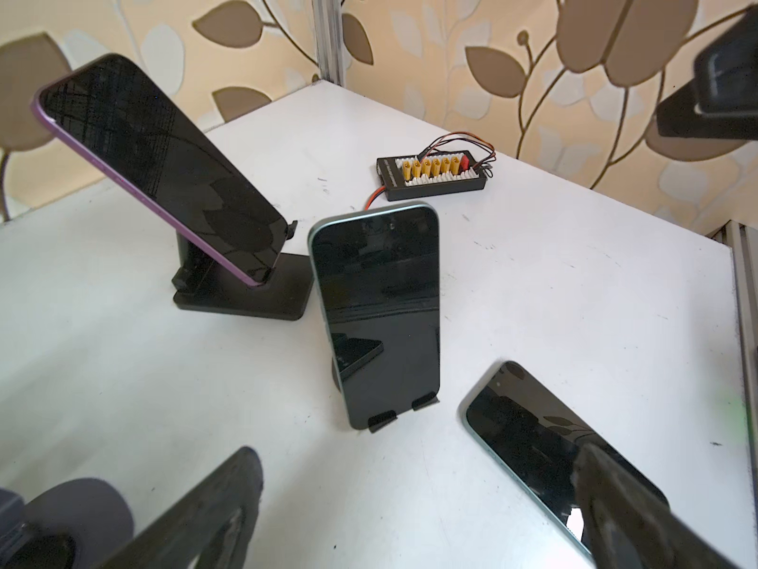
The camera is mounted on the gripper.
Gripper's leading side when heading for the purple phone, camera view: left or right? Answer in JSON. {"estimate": "left"}
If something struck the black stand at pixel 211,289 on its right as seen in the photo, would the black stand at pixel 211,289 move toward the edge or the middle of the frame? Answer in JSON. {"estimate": "the edge"}
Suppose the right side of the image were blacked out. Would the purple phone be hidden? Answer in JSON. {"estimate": "no"}
